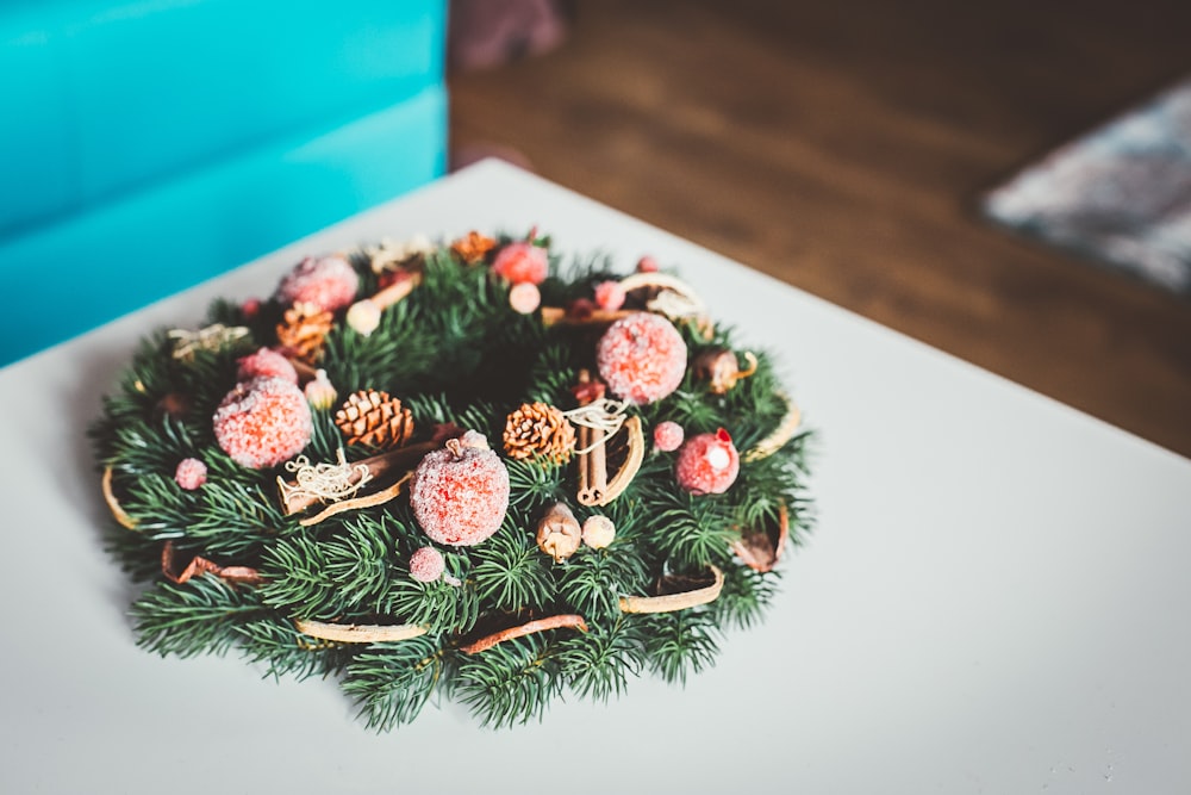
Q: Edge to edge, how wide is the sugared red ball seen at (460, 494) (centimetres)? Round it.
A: Approx. 5 centimetres
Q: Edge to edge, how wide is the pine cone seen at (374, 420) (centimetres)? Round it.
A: Approx. 3 centimetres
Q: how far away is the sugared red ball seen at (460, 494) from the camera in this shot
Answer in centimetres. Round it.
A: Approx. 79 centimetres
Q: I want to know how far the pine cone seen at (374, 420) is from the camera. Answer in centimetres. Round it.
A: Approx. 85 centimetres
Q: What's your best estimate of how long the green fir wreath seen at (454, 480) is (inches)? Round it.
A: Approx. 14 inches
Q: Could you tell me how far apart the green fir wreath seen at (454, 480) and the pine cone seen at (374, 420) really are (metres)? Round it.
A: Approx. 0.08 metres
